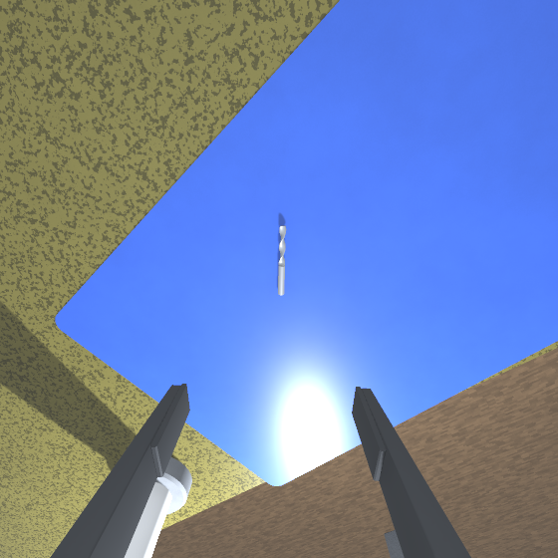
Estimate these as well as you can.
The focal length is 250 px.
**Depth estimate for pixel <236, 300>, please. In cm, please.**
Approximately 22.4 centimetres.

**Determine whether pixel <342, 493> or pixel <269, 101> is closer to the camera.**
Pretty sure it's pixel <269, 101>.

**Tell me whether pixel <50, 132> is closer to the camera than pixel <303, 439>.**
Yes.

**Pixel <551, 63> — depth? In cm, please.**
15.7 centimetres, roughly.

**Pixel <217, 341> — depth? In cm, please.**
24.0 centimetres, roughly.

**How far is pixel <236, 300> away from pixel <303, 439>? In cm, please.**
~18.9 centimetres

